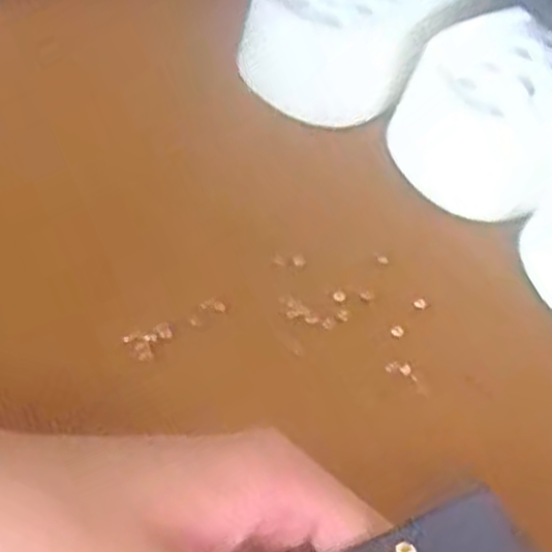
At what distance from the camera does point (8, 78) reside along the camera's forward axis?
0.48 meters

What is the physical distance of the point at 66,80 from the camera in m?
0.51

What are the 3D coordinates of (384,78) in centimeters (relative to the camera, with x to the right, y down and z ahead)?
(4.6, -8.5, 37.2)

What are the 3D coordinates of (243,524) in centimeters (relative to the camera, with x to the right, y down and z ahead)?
(-0.8, 6.3, 20.2)

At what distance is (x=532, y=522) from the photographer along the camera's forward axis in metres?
0.28

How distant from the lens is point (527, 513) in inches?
11.08

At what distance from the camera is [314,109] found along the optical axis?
0.38 m

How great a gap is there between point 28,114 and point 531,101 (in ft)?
1.02

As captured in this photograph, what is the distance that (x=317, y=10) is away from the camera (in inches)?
14.33

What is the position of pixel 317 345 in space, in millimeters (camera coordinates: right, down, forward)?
(15, 26, 310)

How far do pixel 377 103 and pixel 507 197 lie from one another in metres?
0.07

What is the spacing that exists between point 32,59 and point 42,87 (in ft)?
0.10

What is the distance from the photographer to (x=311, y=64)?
1.202ft

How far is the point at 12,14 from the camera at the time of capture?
0.43 metres

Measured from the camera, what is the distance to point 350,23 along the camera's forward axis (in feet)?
1.18
